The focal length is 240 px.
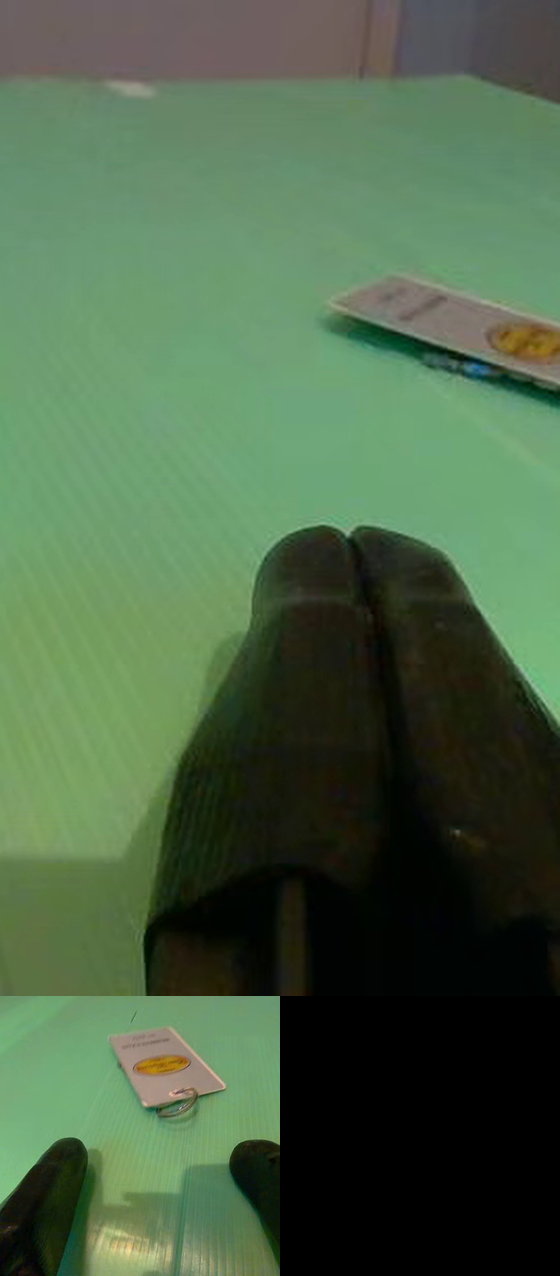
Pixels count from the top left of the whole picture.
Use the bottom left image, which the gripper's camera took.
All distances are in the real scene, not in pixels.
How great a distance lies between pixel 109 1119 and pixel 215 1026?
118 mm

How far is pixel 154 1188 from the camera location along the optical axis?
0.323 feet

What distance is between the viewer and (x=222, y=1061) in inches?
5.93

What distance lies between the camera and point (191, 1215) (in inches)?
3.54

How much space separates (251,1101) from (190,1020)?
0.100 m

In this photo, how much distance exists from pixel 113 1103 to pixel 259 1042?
111mm

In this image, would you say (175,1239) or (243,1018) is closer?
(175,1239)

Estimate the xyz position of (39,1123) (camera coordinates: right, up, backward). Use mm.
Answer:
(-55, 6, -130)

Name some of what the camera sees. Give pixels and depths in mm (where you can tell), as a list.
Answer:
- white key tag (162, 1062): 148 mm
- metal ring (178, 1103)

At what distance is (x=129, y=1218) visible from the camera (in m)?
0.092

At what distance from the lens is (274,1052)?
15.1cm

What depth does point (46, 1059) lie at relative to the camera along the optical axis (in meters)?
0.174

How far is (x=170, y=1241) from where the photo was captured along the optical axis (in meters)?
0.085

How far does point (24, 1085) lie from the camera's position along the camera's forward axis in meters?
0.156

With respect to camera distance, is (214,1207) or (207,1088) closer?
(214,1207)

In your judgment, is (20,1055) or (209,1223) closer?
(209,1223)

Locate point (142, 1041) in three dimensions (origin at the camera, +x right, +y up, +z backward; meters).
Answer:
(0.001, 0.068, -0.169)

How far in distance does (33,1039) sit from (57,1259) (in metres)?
0.181
